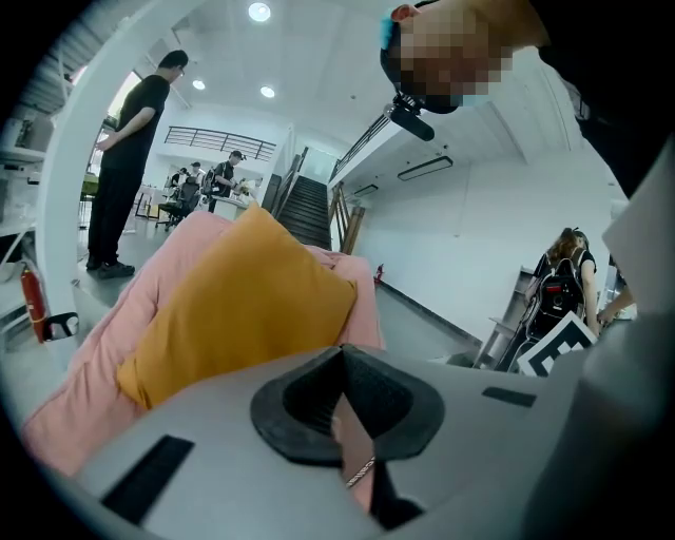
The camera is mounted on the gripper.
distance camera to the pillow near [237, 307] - 0.23 meters
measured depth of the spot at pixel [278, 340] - 0.26 meters
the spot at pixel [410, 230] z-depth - 2.99 meters
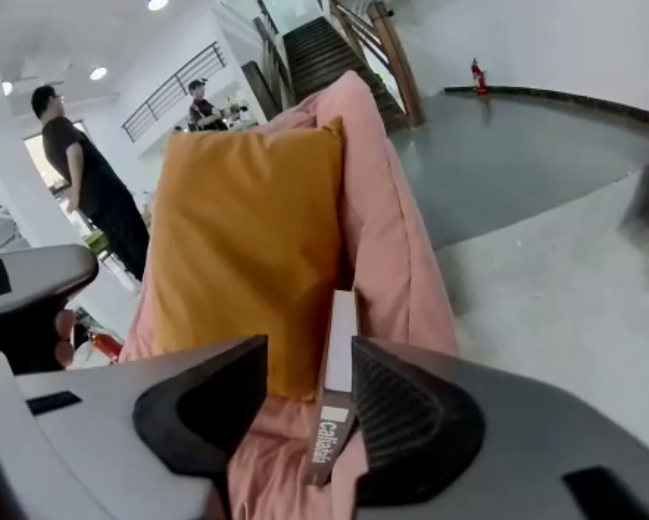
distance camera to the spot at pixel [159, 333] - 0.35 meters
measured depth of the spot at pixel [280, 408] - 0.40 meters
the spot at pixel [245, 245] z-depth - 0.31 meters
